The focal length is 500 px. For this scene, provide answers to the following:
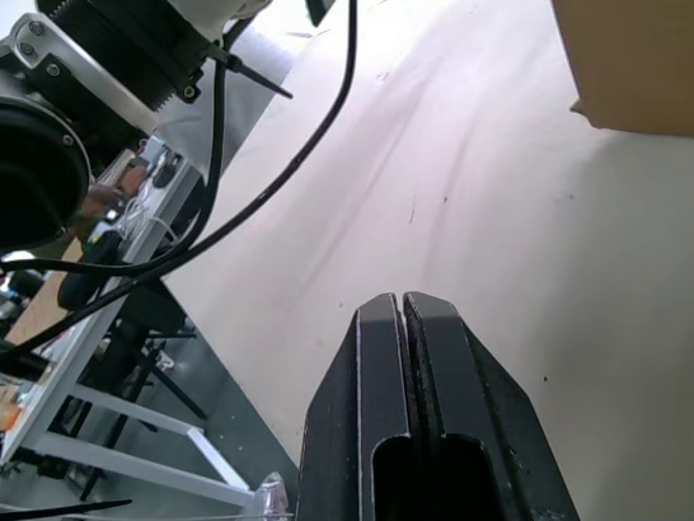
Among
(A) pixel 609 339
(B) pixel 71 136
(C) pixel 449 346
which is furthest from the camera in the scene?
(B) pixel 71 136

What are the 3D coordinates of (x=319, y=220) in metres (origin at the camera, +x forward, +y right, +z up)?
(0.336, -0.018, 0.026)

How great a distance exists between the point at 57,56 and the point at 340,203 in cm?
17.1

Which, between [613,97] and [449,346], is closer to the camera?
[449,346]

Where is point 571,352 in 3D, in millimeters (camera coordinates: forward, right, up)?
(151, 68, -28)

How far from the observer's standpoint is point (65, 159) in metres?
0.204

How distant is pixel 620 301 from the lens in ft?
0.485

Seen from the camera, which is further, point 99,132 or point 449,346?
point 99,132

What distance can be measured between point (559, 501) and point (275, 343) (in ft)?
0.824

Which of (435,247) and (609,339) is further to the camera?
(435,247)

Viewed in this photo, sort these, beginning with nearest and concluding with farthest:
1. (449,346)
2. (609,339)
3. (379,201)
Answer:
(449,346) → (609,339) → (379,201)

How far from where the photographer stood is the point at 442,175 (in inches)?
10.12

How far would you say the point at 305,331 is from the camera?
28.0 centimetres

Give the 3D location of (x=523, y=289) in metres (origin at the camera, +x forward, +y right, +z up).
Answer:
(0.180, 0.064, -0.010)

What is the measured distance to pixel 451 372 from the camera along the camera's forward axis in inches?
2.72

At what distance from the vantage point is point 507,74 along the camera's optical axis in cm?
26.0

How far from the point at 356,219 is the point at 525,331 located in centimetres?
15.1

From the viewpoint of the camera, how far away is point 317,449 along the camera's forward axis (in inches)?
2.50

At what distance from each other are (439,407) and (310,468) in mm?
18

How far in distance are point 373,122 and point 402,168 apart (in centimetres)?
7.5

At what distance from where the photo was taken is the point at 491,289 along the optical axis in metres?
0.192

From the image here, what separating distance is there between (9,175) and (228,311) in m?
0.195

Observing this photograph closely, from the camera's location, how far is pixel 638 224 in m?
0.158
